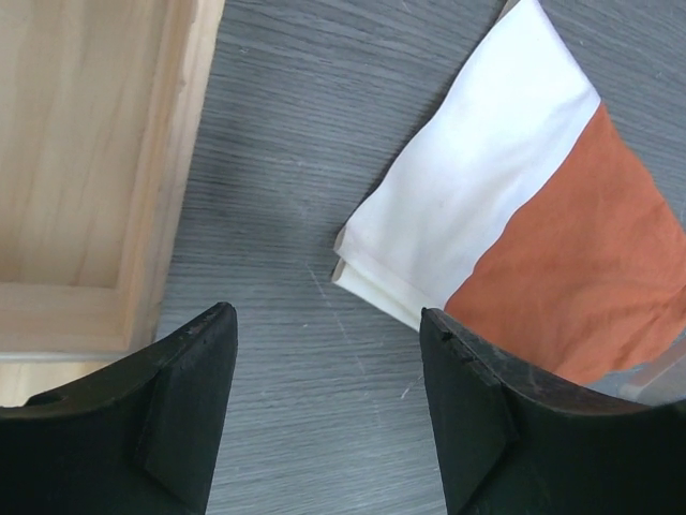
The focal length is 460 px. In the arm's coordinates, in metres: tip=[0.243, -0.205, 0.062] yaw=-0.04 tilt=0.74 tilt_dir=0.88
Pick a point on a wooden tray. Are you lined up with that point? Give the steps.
Wooden tray: at (18, 141)
Going straight down, the gripper lands at: (271, 273)
Error right in the picture ≈ -0.078 m
Error up in the picture ≈ 0.055 m
Picture right, in the arm's axes = (cos(yaw), sin(yaw)) = (cos(-0.04), sin(-0.04)) = (0.999, -0.040)
Picture up, in the arm's axes = (-sin(yaw), cos(yaw)) = (0.040, 0.999)
Move = error right × picture right + error up × picture up = -0.078 × (0.999, -0.040) + 0.055 × (0.040, 0.999) = (-0.076, 0.058) m
Target = tip + move = (0.243, -0.205) + (-0.076, 0.058) = (0.167, -0.147) m
Length of the move = √((-0.076)² + 0.058²) = 0.096 m
Lined up (within 0.02 m)? 0.096 ≥ 0.02, so no
